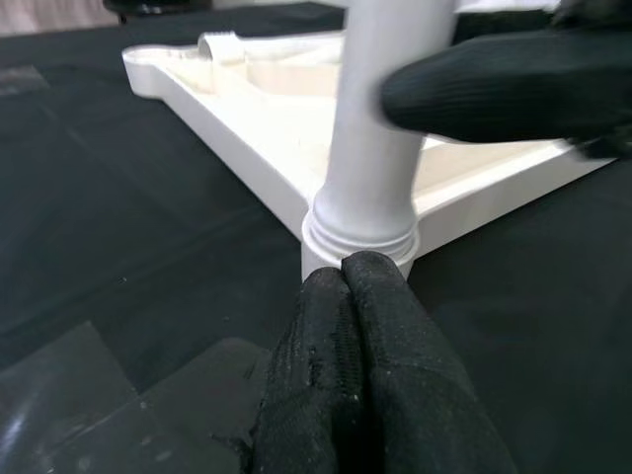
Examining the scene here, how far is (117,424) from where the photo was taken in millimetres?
168

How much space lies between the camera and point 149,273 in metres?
0.228

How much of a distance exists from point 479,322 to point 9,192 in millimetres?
315

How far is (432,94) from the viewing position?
9.7 centimetres

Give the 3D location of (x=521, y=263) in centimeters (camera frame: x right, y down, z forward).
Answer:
(12.2, 1.5, 24.4)

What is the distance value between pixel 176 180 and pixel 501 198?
22.5 cm

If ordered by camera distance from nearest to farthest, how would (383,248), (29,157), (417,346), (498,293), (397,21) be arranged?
(417,346) < (397,21) < (383,248) < (498,293) < (29,157)

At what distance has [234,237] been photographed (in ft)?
0.832

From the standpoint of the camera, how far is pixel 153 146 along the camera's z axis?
335 millimetres

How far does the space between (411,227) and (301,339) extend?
10.4cm

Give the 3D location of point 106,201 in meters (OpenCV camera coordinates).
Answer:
(-0.147, -0.025, 0.275)

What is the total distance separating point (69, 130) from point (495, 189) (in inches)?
13.75

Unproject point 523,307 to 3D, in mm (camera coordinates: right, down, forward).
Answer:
(110, 38, 218)

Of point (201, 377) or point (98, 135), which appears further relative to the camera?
point (98, 135)

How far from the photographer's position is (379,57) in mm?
114

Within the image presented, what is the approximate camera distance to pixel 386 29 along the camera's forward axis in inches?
4.35

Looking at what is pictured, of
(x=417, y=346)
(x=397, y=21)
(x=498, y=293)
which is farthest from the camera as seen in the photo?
(x=498, y=293)

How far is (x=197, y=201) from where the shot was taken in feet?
0.920

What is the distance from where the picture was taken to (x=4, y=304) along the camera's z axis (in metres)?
0.207

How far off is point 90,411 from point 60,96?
1.202 feet

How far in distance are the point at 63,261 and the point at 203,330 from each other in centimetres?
10.2

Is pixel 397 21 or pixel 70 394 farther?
pixel 70 394

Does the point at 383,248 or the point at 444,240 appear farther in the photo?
the point at 444,240
